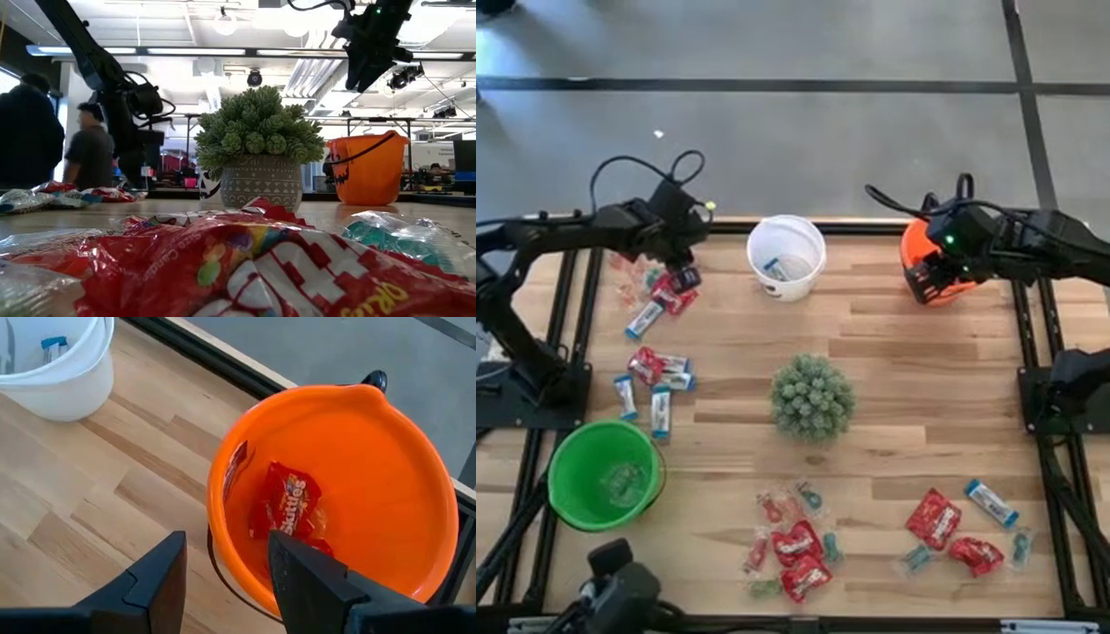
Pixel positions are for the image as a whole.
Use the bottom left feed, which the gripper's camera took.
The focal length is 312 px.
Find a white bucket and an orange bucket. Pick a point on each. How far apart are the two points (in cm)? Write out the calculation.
White bucket: pixel (61, 394), depth ≈ 28.0 cm
Orange bucket: pixel (427, 510), depth ≈ 22.2 cm
Gap across the image ≈ 30.6 cm
Depth gap = 28.0 - 22.2 = 5.8 cm
Distance = √(gap across the image² + depth gap²) = √(30.6² + 5.8²) = 31.1 cm
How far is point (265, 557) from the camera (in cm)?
31.3
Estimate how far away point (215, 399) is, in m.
0.37
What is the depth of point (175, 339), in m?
0.37
